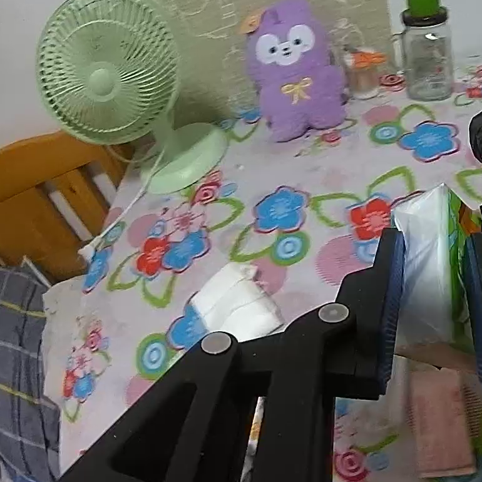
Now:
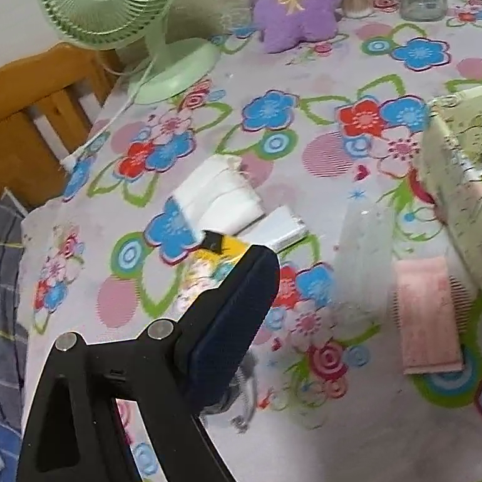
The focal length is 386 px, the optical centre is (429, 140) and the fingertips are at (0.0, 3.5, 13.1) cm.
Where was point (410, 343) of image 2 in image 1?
[426, 451]
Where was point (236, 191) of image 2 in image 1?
[253, 304]
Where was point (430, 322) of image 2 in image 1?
[444, 431]
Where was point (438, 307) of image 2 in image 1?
[451, 417]
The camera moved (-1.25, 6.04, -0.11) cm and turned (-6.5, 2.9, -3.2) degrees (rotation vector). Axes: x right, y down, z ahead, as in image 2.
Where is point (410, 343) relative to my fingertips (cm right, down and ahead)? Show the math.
Match in image 1: (426, 451)
Lens distortion: too large to triangulate
Depth by eye ~ 23.9 cm
Right of the camera ~ -1.3 cm
Down from the camera ~ 14.0 cm
From the fingertips = (right, down, depth) - fingertips = (-1.3, 14.0, 23.9) - (0.0, 3.5, 13.1) = (-1.3, 10.5, 10.8) cm
Between the fingers? no
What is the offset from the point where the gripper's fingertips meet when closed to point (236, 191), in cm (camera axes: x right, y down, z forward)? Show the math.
Match in image 1: (253, 304)
Lens distortion: too large to triangulate
Depth by eye ~ 31.3 cm
Right of the camera ~ -17.3 cm
Down from the camera ~ 4.6 cm
From the fingertips = (right, down, depth) - fingertips = (-17.3, 4.6, 31.3) - (0.0, 3.5, 13.1) = (-17.3, 1.1, 18.2) cm
Between the fingers? no
